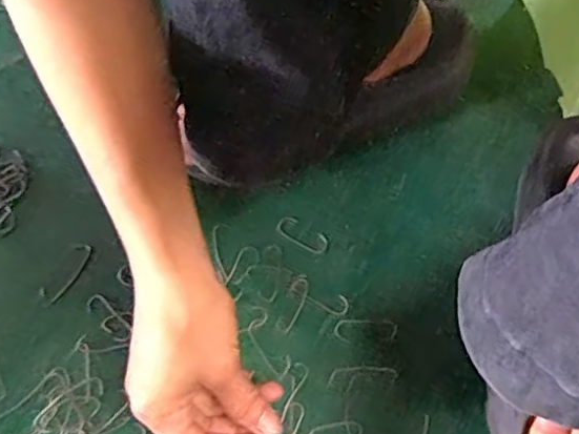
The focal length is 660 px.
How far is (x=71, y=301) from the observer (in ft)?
1.59

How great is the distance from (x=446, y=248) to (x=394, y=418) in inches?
5.04

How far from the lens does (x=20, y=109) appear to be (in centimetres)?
56.0

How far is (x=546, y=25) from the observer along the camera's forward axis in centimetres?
45.3

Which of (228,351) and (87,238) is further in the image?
(87,238)

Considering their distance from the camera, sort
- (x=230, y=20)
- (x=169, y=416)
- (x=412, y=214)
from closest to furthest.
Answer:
(x=230, y=20), (x=169, y=416), (x=412, y=214)

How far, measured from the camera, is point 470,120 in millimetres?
500

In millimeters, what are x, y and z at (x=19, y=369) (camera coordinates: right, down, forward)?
(-184, 104, 464)

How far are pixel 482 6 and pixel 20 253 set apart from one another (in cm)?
39.6

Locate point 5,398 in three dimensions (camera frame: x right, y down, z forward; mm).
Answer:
(-190, 122, 457)

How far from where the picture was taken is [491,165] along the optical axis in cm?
49.3

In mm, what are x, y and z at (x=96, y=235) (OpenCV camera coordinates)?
(-144, 14, 504)

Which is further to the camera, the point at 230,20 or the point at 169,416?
the point at 169,416

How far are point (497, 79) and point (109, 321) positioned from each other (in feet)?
1.11

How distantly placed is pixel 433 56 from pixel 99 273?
0.988ft

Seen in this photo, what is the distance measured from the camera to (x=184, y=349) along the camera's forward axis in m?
0.33

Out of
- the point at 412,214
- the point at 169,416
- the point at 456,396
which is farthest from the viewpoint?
the point at 412,214

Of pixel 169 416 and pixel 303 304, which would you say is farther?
pixel 303 304

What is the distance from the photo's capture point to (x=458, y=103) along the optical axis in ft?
1.65

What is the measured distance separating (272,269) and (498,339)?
0.756 feet

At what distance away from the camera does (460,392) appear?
0.43 m

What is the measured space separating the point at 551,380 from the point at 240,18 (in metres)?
0.19

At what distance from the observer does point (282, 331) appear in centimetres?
45.6
